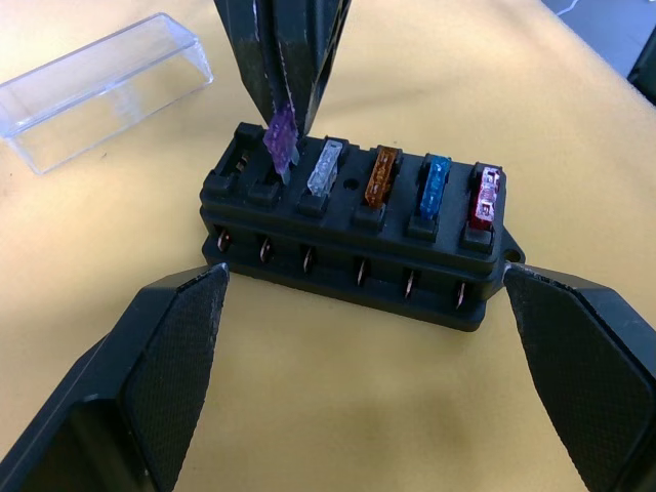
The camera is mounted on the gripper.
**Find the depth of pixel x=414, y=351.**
Approximately 12.5 cm

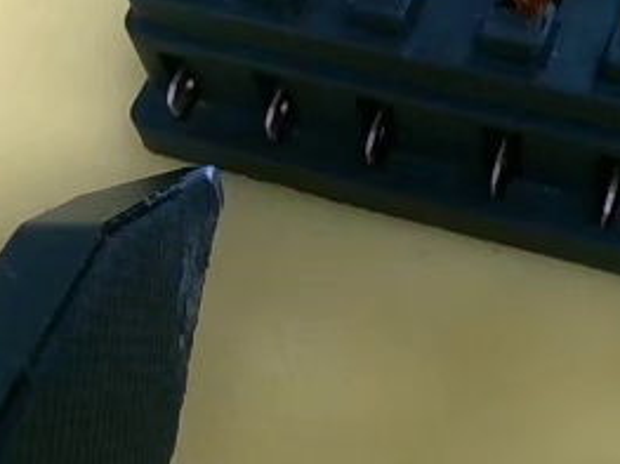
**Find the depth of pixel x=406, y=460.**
Approximately 12.1 cm

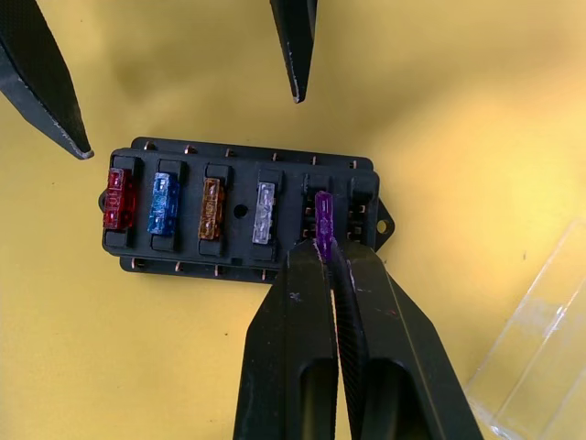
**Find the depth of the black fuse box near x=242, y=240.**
Approximately 12.5 cm

